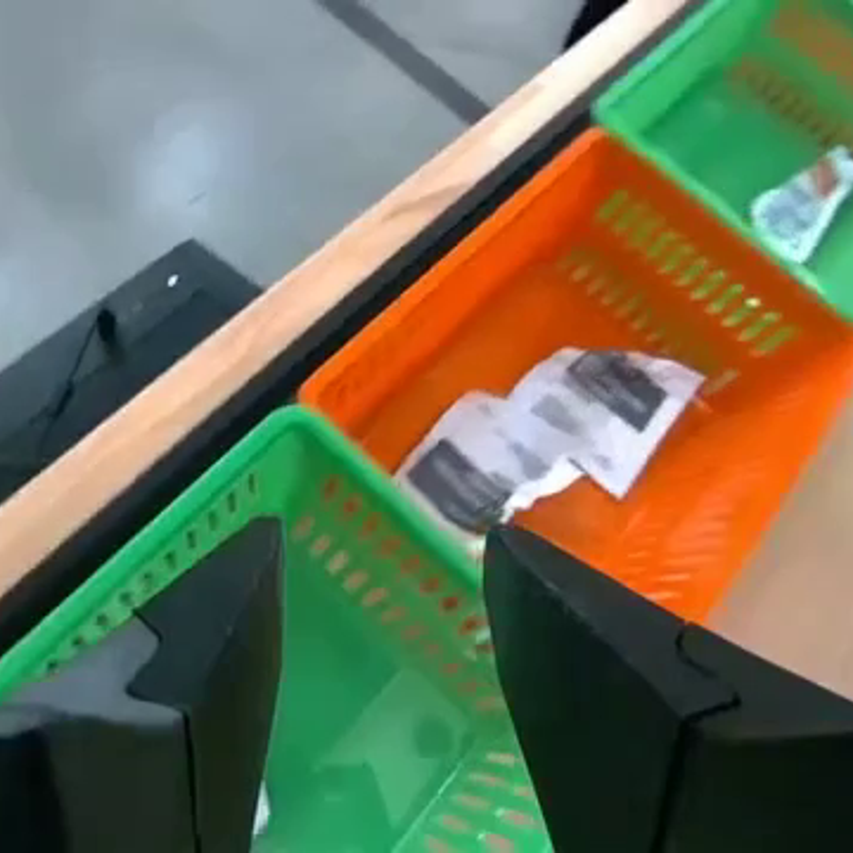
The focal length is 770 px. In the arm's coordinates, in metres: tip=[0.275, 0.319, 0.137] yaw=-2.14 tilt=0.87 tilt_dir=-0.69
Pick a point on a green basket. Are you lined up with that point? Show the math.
Green basket: pixel (396, 766)
Where the gripper would land if lowered straight down: (306, 714)
Gap right in the image ≈ 0.026 m
Gap up in the image ≈ -0.013 m
Image right, in the arm's axes = (cos(yaw), sin(yaw)) = (cos(-2.14), sin(-2.14)) = (-0.539, -0.842)
Image up, in the arm's axes = (-sin(yaw), cos(yaw)) = (0.842, -0.539)
Move = gap right · image right + gap up · image up = 0.026 · (-0.539, -0.842) + (-0.013) · (0.842, -0.539) = (-0.025, -0.015) m
New position = tip + move = (0.275, 0.319) + (-0.025, -0.015) = (0.250, 0.304) m
Length of the move = √((-0.025)² + (-0.015)²) = 0.029 m
Lined up (within 0.02 m)? 0.029 ≥ 0.02, so no
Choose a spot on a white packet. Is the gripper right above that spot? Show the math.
White packet: pixel (612, 394)
Where the gripper would land if lowered straight down: (306, 714)
Gap right in the image ≈ 0.105 m
Gap up in the image ≈ 0.107 m
Image right, in the arm's axes = (cos(yaw), sin(yaw)) = (cos(-2.14), sin(-2.14)) = (-0.539, -0.842)
Image up, in the arm's axes = (-sin(yaw), cos(yaw)) = (0.842, -0.539)
Move = gap right · image right + gap up · image up = 0.105 · (-0.539, -0.842) + 0.107 · (0.842, -0.539) = (0.033, -0.146) m
New position = tip + move = (0.275, 0.319) + (0.033, -0.146) = (0.308, 0.173) m
Length of the move = √(0.033² + (-0.146)²) = 0.150 m
Lined up (within 0.02 m)? 0.150 ≥ 0.02, so no
